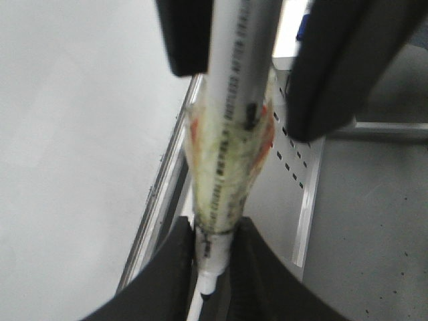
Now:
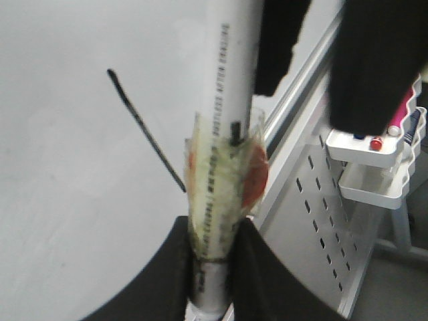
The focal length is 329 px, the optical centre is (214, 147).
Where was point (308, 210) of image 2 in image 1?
hidden
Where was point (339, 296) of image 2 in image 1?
[301, 194]
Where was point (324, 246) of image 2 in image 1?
[281, 157]
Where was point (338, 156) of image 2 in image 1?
[282, 65]
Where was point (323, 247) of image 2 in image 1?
[280, 158]
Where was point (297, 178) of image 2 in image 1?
hidden
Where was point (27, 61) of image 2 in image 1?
out of view
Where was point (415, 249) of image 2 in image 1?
[360, 124]
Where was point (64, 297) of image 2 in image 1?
out of view
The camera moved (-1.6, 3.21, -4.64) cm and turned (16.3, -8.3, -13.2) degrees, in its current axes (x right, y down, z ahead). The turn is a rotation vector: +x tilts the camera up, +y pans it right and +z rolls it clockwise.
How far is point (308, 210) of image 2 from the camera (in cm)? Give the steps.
Match in image 1: hidden, so can't triangulate
Depth by eye ≈ 43.6 cm
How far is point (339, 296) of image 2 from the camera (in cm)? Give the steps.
Match in image 1: (301, 194)
Lens distortion: small
Without the rotation = (301, 194) rotated by (-16.3, 8.3, 13.2) degrees = (339, 330)
Disparity in y = 330 - 296 = 34 px
Pixels from centre = 330 - 147 = 183 px
Depth = (focal length * move down - pixels from centre * move ahead) / disparity = (329 * 3.21 - 183 * (-4.64)) / 34 = (1056.09 - (-849.12)) / 34 = 1905.21 / 34 = 56.0 cm
